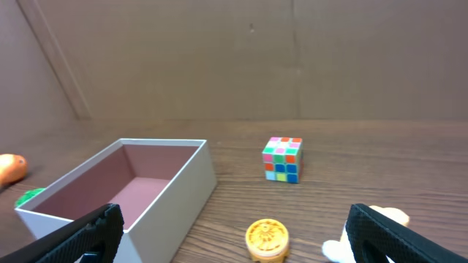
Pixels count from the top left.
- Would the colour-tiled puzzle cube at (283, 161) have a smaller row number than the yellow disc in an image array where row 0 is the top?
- Yes.
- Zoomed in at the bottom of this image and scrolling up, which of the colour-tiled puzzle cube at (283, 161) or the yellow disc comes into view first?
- The yellow disc.
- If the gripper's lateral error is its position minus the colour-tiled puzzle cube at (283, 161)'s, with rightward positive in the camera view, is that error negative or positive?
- Negative.
